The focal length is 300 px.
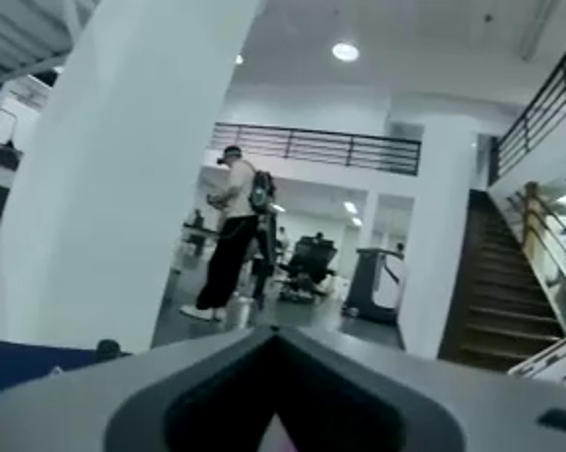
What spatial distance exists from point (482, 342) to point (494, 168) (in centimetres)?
409.2

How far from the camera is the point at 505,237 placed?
3544 mm

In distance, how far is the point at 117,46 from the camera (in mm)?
389

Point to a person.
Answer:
(231,233)

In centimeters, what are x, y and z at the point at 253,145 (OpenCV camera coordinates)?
(-65.8, -178.9, 639.6)

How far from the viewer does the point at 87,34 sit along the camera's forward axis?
426mm

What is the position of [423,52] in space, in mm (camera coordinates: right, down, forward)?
(2708, -3236, 4775)

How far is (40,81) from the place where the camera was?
373.0 cm

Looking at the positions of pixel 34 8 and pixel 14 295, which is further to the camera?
pixel 34 8

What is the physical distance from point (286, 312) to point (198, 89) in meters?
3.370

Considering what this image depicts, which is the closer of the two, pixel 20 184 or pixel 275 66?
pixel 20 184

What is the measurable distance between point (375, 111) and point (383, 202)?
190.8 centimetres

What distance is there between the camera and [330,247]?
16.451 ft

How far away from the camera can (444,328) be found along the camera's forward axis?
1.840 metres

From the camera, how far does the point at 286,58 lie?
595.7cm

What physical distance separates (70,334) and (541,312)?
11.283 feet

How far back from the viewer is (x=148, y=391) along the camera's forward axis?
6.7 cm

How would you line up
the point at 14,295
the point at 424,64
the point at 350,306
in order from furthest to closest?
the point at 424,64, the point at 350,306, the point at 14,295
